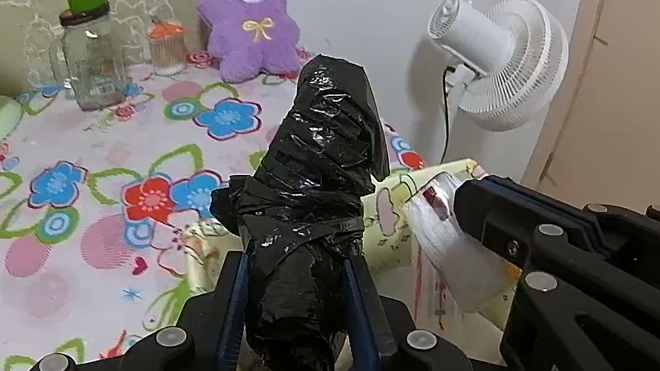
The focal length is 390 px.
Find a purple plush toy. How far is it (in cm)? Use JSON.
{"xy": [243, 2], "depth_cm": 52.1}
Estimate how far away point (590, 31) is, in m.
0.847
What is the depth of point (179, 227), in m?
0.335
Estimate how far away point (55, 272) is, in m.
0.287
